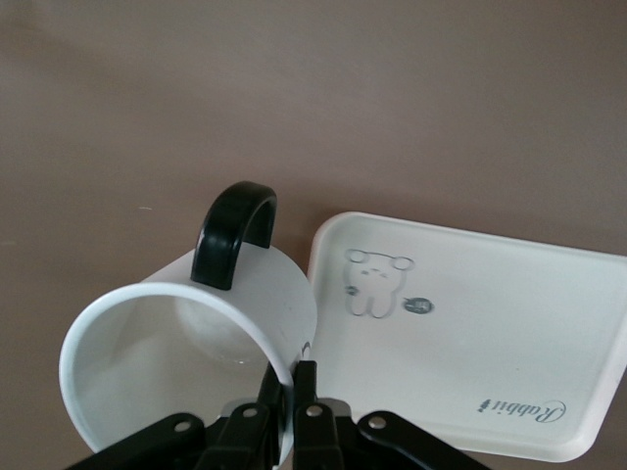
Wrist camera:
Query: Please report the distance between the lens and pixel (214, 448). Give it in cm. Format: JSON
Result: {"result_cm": 9}
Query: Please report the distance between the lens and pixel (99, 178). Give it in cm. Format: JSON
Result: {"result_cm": 32}
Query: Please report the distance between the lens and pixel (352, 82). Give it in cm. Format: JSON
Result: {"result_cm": 30}
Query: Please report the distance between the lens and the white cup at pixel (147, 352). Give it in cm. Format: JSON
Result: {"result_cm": 18}
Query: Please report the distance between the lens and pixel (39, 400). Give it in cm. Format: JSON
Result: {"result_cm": 38}
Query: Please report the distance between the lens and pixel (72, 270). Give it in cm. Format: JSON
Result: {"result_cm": 34}
